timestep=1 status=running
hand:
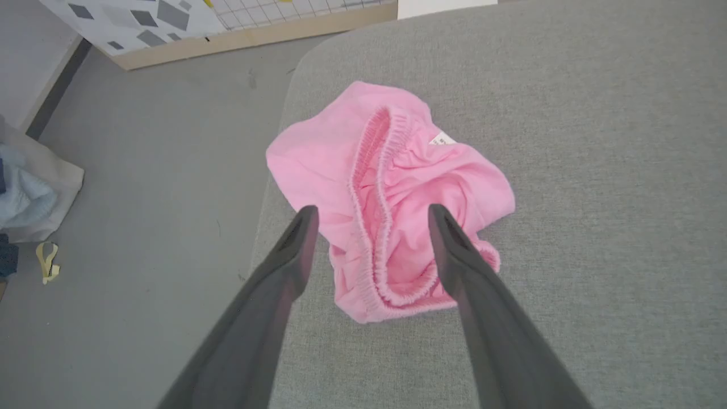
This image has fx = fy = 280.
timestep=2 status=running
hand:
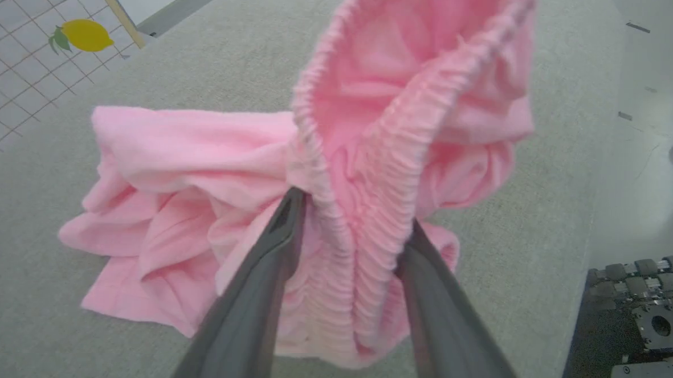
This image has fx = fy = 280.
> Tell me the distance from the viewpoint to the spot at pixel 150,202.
In camera coordinates, the spot at pixel 150,202 has a depth of 6.4 inches.
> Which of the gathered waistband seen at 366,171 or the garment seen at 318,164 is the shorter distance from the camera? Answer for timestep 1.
Of the gathered waistband seen at 366,171 and the garment seen at 318,164, the camera is closer to the gathered waistband.
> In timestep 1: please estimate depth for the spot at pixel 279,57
The image puts the spot at pixel 279,57 at a depth of 35.6 inches.
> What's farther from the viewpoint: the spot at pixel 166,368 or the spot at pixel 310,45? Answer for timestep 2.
Of the spot at pixel 166,368 and the spot at pixel 310,45, the one sitting further away is the spot at pixel 310,45.
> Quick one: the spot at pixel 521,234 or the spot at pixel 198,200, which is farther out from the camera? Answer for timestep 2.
Of the spot at pixel 198,200 and the spot at pixel 521,234, the camera is farther from the spot at pixel 521,234.
